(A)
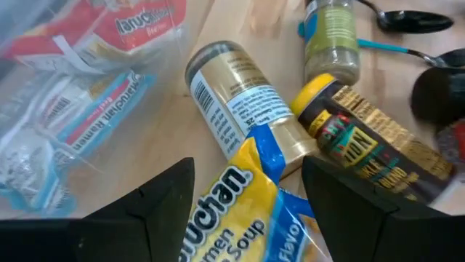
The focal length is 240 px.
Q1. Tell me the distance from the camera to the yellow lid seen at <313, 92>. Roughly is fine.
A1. Looks like 18cm.

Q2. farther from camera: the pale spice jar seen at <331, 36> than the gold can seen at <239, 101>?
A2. Yes.

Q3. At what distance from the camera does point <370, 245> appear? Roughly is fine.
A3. That's 6cm.

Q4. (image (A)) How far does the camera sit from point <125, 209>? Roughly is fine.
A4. It's 6cm away.

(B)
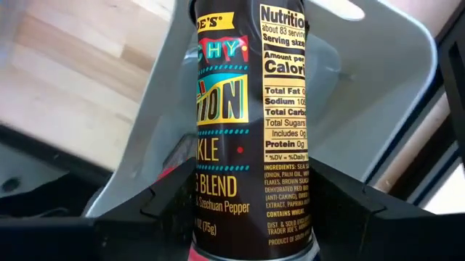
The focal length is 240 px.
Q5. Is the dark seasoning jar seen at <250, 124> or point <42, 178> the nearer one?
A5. Closer: the dark seasoning jar seen at <250, 124>

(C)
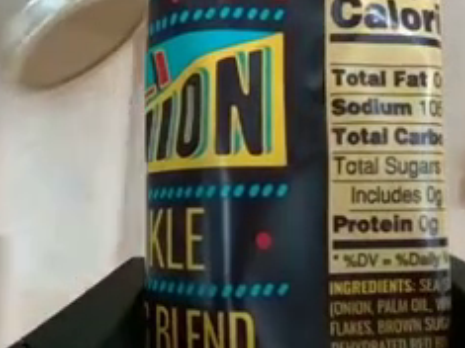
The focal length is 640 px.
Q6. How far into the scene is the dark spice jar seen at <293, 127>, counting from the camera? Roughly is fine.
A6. It's 8cm away.

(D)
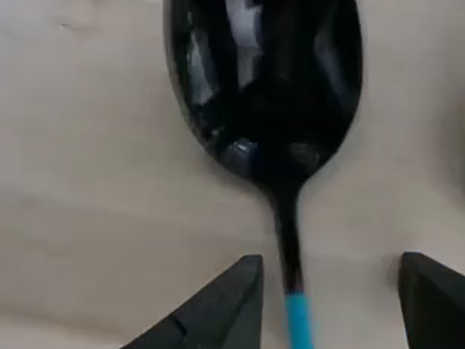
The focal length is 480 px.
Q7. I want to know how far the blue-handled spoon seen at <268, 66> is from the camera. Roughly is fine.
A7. Approximately 9cm.

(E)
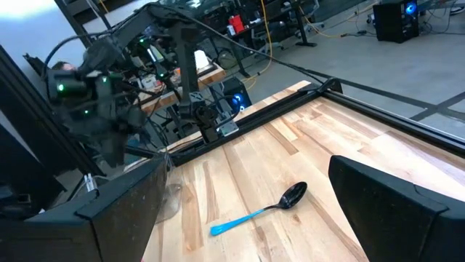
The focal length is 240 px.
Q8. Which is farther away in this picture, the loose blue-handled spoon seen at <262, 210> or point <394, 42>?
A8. Point <394, 42>, I'd say.

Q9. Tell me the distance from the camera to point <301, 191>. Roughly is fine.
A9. It's about 43cm away.

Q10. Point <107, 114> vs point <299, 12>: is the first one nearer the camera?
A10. Yes.

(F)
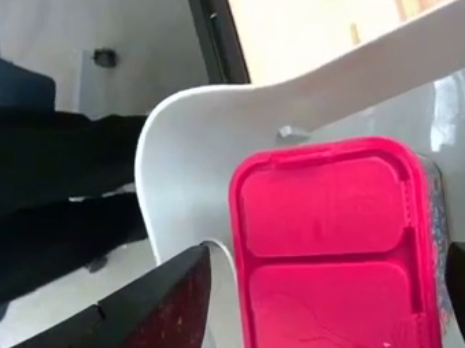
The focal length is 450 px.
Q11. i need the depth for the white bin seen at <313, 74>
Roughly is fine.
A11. About 13cm from the camera.

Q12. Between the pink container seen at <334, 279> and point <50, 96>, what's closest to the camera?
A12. It's the pink container seen at <334, 279>.

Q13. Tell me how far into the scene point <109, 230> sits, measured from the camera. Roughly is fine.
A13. It's roughly 88cm from the lens.

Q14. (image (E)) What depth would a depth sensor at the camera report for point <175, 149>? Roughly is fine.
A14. Close to 83cm.

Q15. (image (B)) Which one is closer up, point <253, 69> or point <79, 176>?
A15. Point <253, 69>, I think.

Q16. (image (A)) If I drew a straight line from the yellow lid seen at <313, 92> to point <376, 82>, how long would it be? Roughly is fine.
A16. It comes to 10cm.

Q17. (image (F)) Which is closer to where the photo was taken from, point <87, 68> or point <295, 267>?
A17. Point <295, 267> is closest.

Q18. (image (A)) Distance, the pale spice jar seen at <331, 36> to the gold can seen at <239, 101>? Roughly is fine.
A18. About 11cm.

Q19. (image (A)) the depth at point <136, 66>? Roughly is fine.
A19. 19cm, roughly.

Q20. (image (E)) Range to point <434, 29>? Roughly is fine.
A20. 306cm, roughly.

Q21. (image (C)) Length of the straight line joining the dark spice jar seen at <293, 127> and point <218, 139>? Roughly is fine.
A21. About 1cm apart.

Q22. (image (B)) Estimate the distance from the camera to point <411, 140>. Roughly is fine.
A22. About 22cm from the camera.

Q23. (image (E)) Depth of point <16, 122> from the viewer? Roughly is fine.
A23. That's 312cm.

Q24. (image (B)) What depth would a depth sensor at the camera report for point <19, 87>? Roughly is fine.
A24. Point <19, 87> sits about 19cm away.

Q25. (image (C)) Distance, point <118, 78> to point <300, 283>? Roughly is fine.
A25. Close to 19cm.

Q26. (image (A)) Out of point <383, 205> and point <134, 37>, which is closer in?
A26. That would be point <383, 205>.

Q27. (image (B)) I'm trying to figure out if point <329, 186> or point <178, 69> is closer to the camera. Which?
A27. Closer: point <329, 186>

